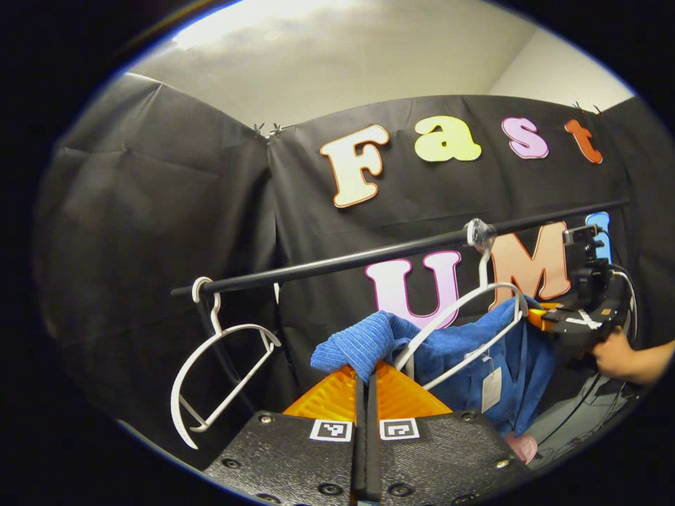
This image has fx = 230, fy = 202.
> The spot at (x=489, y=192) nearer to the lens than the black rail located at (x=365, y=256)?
no
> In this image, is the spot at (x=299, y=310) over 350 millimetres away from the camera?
yes
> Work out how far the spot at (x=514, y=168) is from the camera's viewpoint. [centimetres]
roughly 51.7 centimetres
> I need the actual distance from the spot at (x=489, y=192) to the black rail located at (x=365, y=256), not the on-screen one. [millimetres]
roughly 589 millimetres
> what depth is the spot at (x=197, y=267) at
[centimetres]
roughly 50.4 centimetres
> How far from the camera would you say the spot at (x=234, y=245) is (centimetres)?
roughly 64.6 centimetres
